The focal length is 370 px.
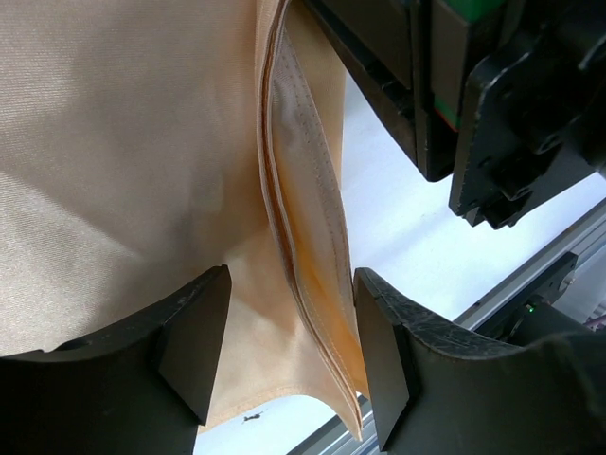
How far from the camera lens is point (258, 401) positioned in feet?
0.709

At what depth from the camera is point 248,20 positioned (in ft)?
0.391

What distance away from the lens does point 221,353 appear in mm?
182

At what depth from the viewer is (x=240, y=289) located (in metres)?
0.169

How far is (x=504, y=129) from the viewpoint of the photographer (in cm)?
6.0

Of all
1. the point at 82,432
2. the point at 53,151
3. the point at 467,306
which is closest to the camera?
the point at 82,432

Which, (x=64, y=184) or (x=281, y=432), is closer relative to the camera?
(x=64, y=184)

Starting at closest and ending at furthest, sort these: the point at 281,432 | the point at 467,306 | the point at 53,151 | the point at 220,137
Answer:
the point at 53,151 < the point at 220,137 < the point at 281,432 < the point at 467,306

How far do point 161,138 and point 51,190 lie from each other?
0.118 feet

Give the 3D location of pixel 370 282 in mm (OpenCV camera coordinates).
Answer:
(21, 16, 120)

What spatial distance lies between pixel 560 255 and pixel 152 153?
17.18 inches

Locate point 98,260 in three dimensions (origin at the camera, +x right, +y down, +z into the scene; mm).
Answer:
(-72, 9, 127)

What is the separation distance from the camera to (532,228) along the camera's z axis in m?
0.333

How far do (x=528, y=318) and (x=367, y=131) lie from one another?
323 mm

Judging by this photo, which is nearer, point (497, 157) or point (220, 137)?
point (497, 157)

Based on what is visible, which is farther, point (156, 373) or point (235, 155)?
point (235, 155)

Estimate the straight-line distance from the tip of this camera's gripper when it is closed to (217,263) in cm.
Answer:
3.2

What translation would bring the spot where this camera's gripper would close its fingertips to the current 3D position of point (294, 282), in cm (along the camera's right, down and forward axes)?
(0.1, 0.5, 0.8)

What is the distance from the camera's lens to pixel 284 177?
0.467 ft

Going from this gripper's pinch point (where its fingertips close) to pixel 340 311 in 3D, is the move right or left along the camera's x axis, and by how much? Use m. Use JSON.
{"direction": "right", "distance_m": 0.021}

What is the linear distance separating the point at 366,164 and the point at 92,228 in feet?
0.394

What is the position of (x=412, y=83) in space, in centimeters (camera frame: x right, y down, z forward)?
(2.0, -2.8, 7.0)

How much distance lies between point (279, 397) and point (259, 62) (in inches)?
7.46

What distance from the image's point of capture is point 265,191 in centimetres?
14.0

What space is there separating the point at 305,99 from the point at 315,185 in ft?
0.104

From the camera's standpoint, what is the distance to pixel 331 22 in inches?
3.65

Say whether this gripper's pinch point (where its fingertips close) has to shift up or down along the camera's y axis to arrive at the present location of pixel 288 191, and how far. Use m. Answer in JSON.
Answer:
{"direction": "up", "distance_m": 0.032}
